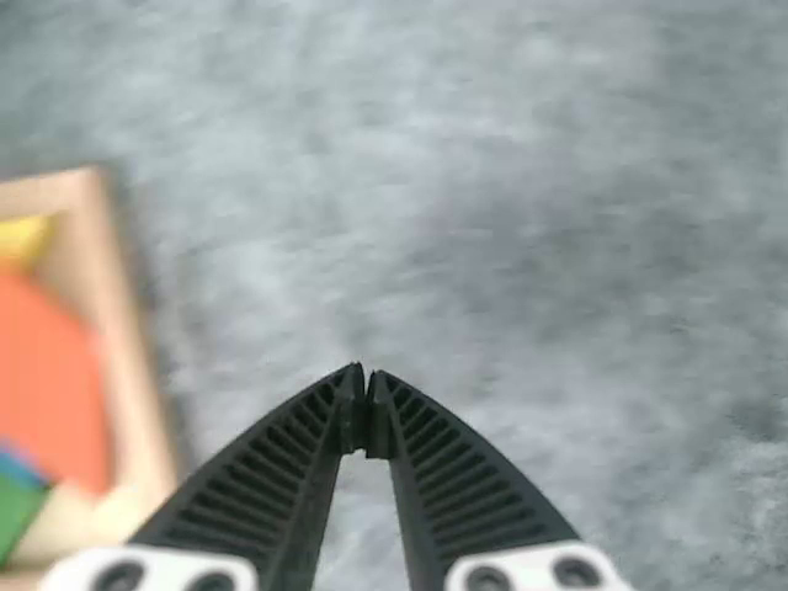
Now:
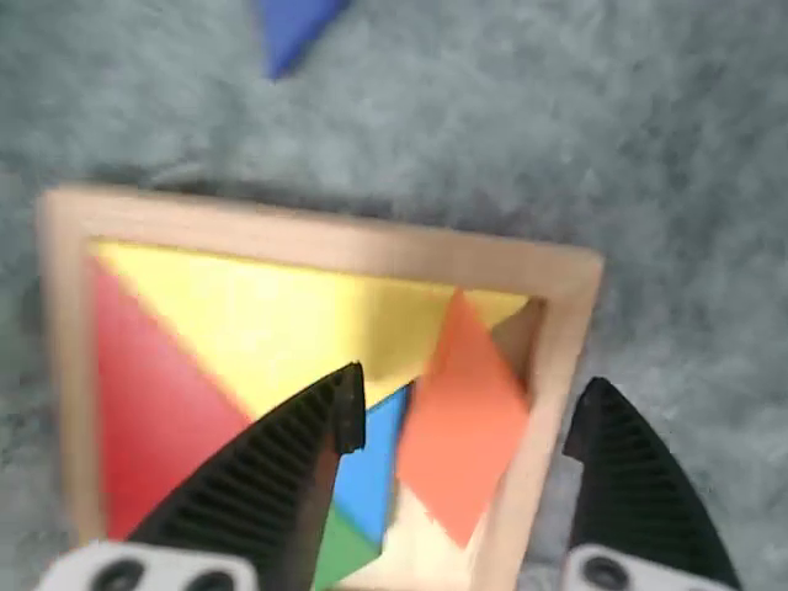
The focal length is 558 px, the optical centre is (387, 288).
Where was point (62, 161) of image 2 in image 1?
out of view
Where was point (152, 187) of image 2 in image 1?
out of view
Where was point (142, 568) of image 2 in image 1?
on the gripper
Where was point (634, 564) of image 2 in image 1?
on the gripper
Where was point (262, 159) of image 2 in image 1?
out of view
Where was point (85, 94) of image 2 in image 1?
out of view
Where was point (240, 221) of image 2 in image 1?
out of view
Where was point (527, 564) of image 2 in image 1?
hidden
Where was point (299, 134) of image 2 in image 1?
out of view
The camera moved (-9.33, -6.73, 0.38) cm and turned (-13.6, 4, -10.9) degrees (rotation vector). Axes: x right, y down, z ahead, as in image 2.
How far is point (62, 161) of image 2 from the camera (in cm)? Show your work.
Same point in image 1: out of view, so can't triangulate
Estimated depth ≈ 13.4 cm
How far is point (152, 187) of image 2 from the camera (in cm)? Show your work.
Same point in image 1: out of view, so can't triangulate
Estimated depth ≈ 13.4 cm
